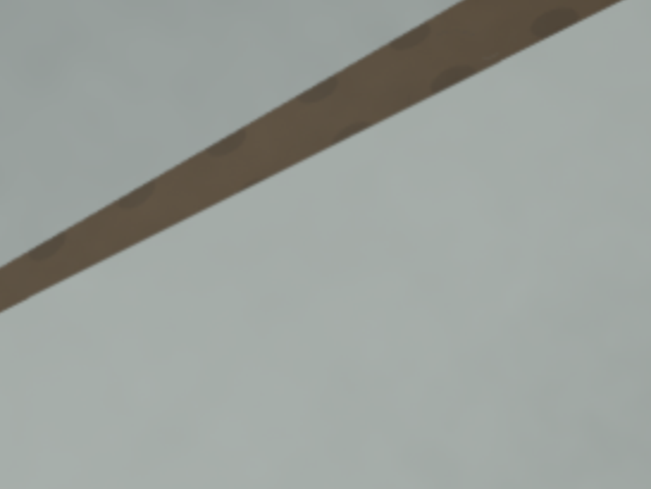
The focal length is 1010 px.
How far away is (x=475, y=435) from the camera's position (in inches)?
7.98

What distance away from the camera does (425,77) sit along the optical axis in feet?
0.992

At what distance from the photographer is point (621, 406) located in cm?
19.5

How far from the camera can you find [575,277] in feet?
0.731

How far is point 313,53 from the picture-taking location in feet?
5.222

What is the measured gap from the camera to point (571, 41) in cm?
28.3

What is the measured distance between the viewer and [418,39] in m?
0.318

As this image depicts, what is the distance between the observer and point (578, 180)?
24.4 cm
